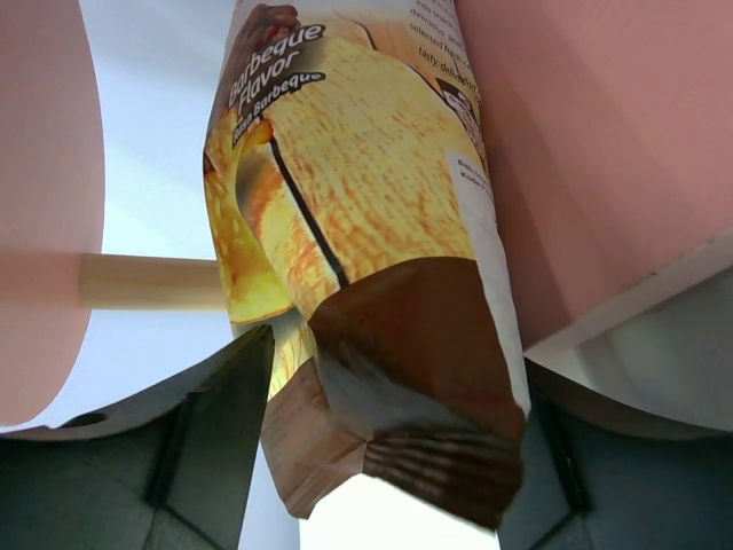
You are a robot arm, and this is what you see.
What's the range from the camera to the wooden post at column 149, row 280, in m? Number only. 0.234
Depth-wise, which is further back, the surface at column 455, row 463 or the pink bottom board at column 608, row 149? pink bottom board at column 608, row 149
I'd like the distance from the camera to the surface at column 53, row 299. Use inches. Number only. 7.7
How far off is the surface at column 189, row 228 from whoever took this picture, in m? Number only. 0.590
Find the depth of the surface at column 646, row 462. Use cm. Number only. 5.2
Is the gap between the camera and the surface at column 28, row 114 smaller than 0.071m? no
